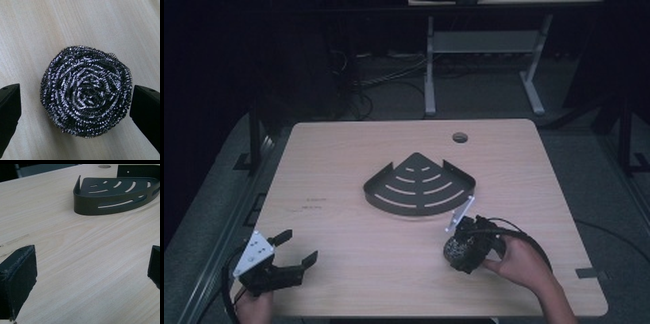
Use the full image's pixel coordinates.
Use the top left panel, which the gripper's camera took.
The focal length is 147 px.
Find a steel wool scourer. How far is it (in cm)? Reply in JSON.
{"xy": [86, 91], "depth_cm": 8.6}
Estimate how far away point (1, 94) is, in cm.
8.0
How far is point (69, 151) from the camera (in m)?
0.12
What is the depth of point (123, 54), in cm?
12.4
